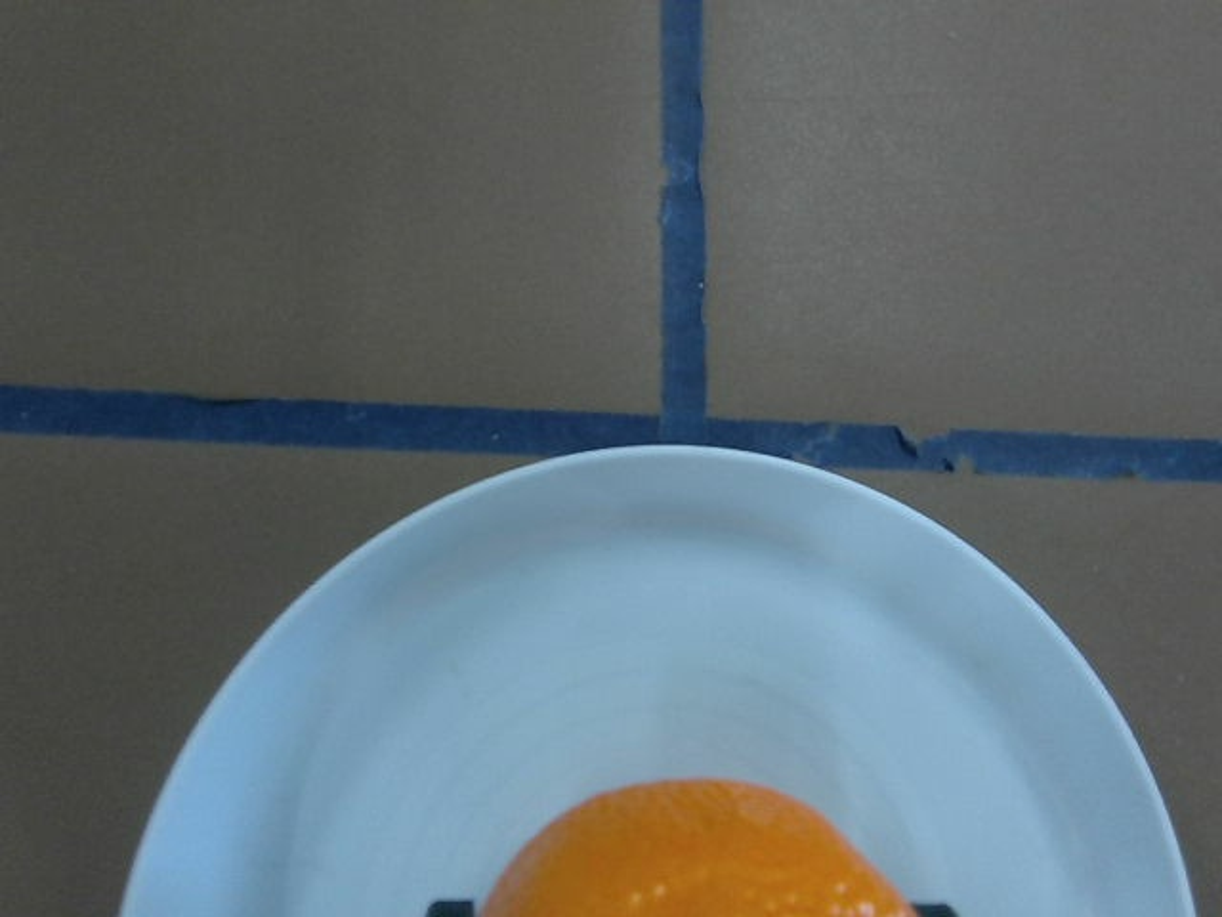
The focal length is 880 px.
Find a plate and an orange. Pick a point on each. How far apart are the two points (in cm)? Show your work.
Plate: at (592, 621), depth ~ 17.2 cm
Orange: at (669, 849), depth ~ 13.4 cm
Offset in the image plane ~ 3.0 cm
Depth offset = 17.2 - 13.4 = 3.8 cm
Distance = sqrt(offset in the image plane**2 + depth offset**2) = sqrt(3.0**2 + 3.8**2) = 4.8 cm
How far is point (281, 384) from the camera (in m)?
0.182
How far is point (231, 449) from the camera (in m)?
0.179
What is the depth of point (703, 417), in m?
0.188
